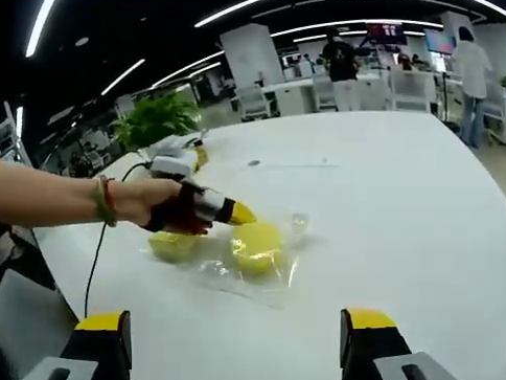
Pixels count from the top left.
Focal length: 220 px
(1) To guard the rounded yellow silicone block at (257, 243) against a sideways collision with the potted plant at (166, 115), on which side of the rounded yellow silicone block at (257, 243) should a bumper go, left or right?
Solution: left
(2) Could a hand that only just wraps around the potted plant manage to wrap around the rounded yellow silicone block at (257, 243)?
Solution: yes
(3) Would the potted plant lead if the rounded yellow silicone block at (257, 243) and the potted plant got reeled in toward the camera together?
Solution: no
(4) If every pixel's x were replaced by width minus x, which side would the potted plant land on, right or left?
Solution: right
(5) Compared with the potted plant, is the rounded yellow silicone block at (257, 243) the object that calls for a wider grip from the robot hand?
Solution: no
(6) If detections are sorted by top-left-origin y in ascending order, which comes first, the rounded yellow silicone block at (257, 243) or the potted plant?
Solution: the potted plant
